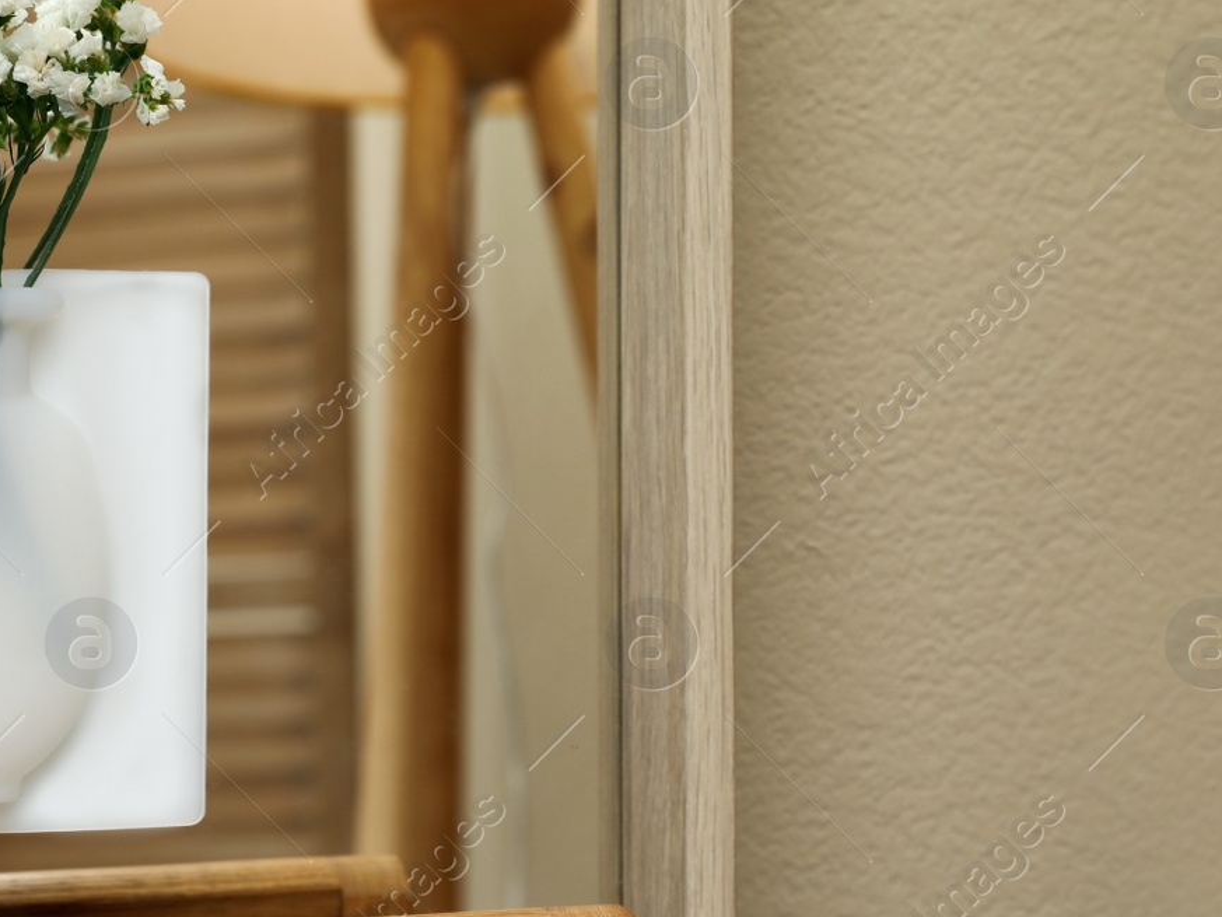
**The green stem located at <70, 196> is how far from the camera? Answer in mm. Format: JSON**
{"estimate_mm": 599}

